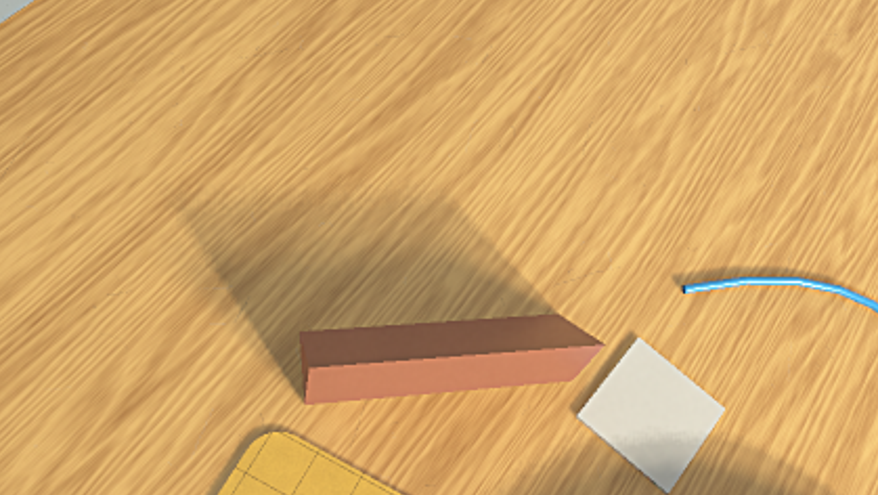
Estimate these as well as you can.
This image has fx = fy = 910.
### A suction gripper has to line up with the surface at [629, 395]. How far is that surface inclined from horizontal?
0°

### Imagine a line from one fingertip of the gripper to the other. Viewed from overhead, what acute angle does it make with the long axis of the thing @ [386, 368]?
10°

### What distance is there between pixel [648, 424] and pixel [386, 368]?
114mm

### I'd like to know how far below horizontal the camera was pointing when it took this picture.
62°

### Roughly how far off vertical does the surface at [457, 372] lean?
0°

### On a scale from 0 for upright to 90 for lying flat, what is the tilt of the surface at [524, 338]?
36°

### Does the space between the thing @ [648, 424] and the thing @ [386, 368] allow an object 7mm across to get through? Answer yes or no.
yes

